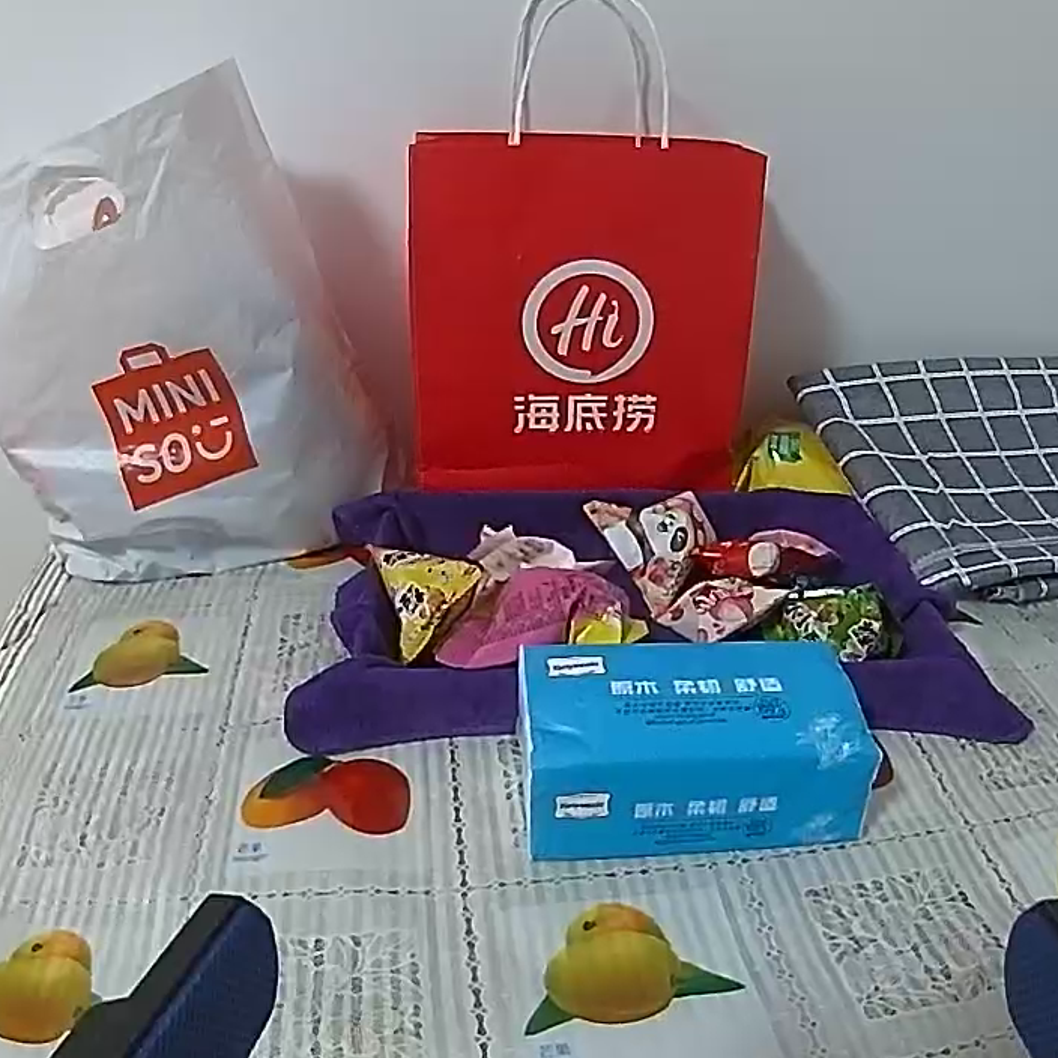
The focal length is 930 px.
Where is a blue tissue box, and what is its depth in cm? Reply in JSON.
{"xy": [693, 753], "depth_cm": 38.4}
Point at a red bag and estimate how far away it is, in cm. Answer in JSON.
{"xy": [583, 305], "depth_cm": 56.1}
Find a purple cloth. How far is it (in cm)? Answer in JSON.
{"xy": [388, 708], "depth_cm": 44.7}
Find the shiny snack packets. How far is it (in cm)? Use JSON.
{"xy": [657, 573], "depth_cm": 56.9}
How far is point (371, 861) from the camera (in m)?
0.391
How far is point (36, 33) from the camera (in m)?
0.436
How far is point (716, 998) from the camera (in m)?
0.345
